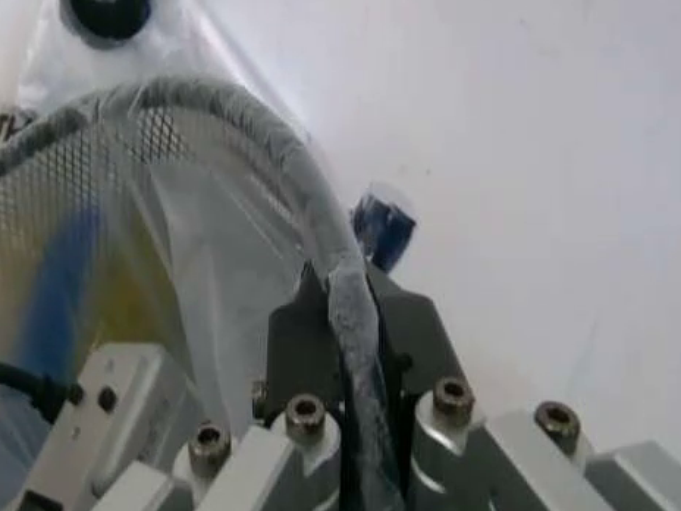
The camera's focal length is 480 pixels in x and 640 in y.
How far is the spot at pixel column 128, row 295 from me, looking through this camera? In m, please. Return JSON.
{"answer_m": 0.180}

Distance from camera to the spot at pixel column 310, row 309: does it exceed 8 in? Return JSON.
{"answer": false}

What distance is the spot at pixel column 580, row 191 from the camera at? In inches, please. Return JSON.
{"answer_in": 14.6}

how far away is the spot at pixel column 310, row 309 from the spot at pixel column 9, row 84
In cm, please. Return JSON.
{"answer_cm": 33.1}

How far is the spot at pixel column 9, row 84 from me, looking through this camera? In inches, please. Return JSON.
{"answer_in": 12.7}

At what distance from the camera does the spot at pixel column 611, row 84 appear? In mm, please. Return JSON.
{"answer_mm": 356}

